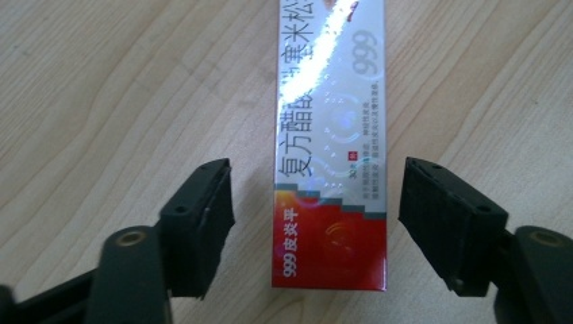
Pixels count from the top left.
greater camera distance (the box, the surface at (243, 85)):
surface at (243, 85)
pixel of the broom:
Can't see any broom.
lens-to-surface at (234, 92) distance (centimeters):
12.9
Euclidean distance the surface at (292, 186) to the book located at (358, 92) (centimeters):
Not in view.
